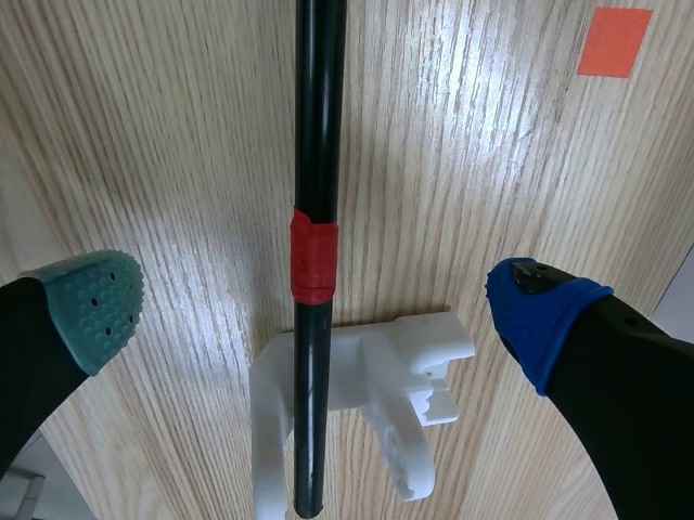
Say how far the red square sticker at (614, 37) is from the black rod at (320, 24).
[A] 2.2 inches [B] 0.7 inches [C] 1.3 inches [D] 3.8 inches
[D] 3.8 inches
